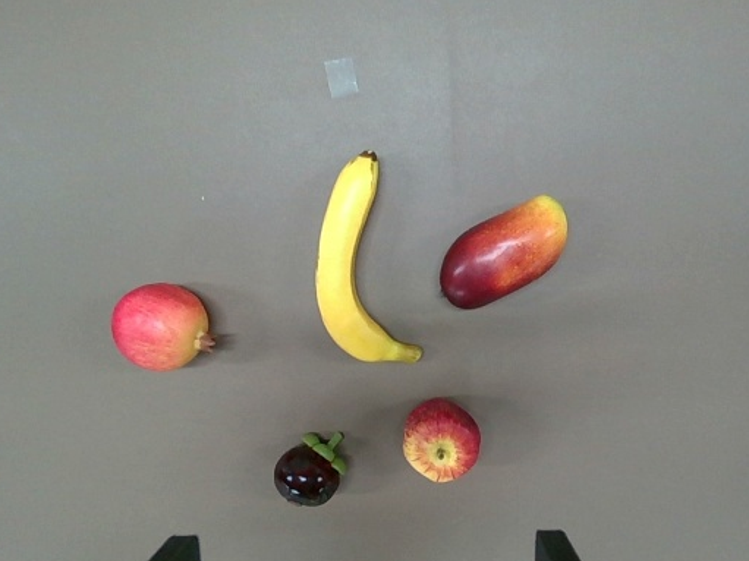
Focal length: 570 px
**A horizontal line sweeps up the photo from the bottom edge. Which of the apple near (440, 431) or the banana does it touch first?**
the apple

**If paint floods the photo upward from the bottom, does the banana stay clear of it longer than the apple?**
yes

